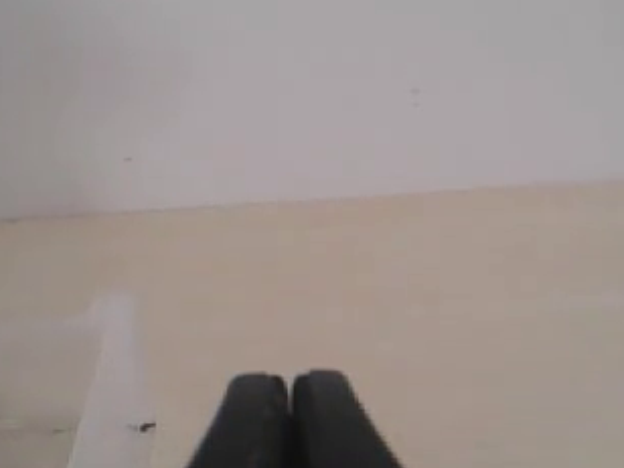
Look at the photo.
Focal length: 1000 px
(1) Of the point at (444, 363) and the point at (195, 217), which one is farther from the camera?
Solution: The point at (195, 217)
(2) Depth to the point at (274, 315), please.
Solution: 56.6 cm
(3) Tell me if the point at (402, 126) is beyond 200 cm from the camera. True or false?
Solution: False
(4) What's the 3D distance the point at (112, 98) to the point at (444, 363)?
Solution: 29.3 cm
